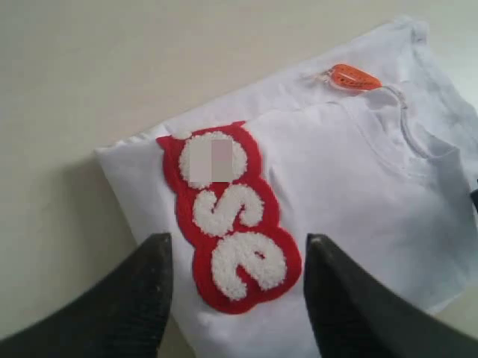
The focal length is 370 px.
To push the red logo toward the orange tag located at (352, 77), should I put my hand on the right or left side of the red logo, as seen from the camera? left
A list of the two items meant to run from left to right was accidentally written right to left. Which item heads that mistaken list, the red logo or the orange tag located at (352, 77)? the orange tag
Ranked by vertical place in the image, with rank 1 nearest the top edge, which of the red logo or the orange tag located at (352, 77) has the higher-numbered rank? the red logo
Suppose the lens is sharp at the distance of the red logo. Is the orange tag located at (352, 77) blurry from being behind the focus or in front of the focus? behind the focus
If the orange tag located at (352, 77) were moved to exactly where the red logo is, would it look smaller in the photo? no
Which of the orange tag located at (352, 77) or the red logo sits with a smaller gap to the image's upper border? the orange tag
